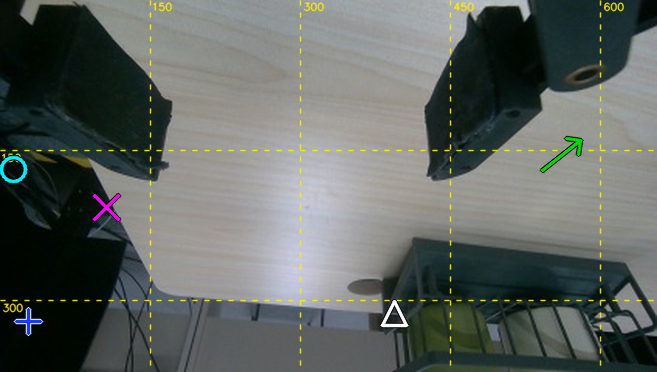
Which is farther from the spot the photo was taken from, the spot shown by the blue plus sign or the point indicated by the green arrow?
The spot shown by the blue plus sign.
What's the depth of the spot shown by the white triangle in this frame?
13.6 in.
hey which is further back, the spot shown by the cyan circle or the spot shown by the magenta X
The spot shown by the magenta X.
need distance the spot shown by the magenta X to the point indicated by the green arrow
59.4 in.
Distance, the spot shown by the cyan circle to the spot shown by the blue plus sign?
20.2 in.
